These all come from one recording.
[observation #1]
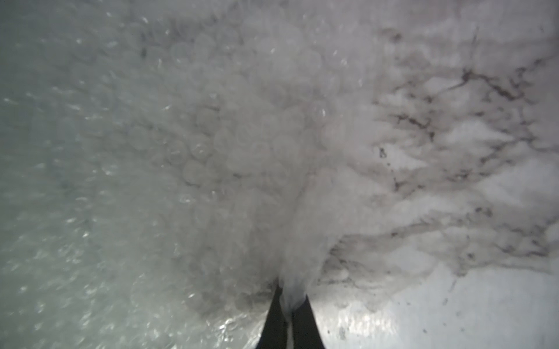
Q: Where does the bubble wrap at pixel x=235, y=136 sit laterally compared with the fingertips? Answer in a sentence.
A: I need to move sideways to line up with the bubble wrap at pixel x=235, y=136, and the move is 2.1 cm to the left.
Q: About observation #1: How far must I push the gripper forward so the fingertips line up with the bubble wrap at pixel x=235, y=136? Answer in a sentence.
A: The bubble wrap at pixel x=235, y=136 lies ahead of the gripper tips, along the gripper axis, by 2.0 cm.
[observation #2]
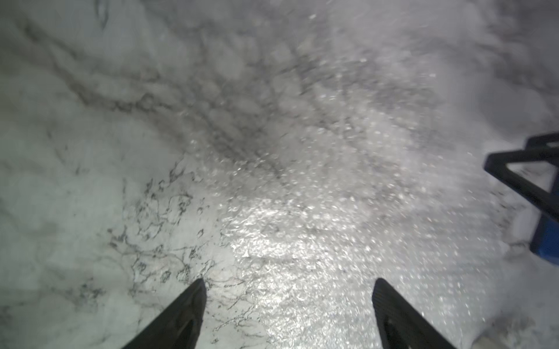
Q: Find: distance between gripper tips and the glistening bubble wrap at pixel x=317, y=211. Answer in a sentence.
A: The distance separating the glistening bubble wrap at pixel x=317, y=211 from the fingertips is 9.2 cm.
